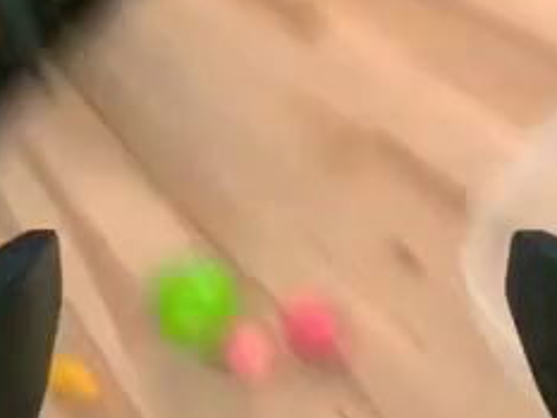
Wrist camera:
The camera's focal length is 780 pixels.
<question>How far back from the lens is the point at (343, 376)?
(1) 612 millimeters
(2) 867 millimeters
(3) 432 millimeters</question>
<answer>3</answer>
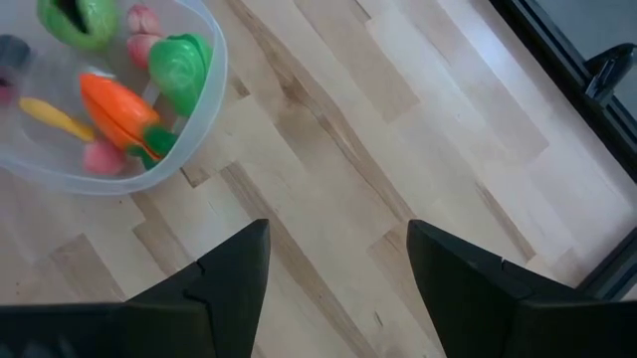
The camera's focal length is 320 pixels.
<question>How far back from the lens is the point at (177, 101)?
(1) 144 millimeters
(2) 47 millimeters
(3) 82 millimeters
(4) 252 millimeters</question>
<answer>4</answer>
